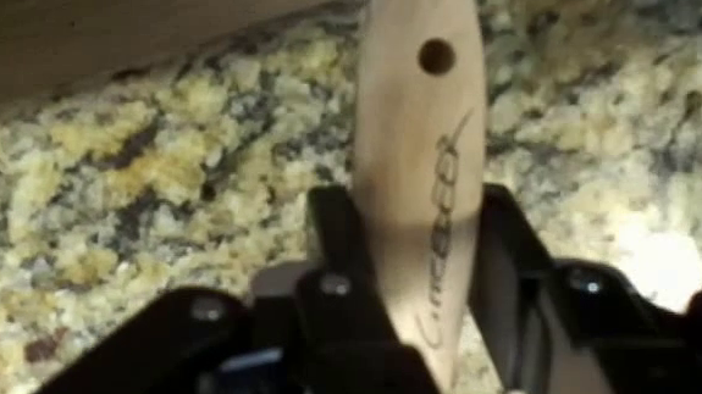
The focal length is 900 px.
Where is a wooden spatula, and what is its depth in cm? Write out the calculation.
Location: (419, 157)
Endpoints: (352, 159), (483, 165)
Apparent size = √((483 − 352)² + (165 − 159)²) = 131 px
Actual size ≈ 2.2 cm
Depth = focal length × actual size ÷ apparent size = 900 × 2.2 ÷ 131 = 15.1 cm
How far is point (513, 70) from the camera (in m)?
0.204
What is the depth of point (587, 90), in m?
0.205
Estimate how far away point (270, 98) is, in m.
0.203
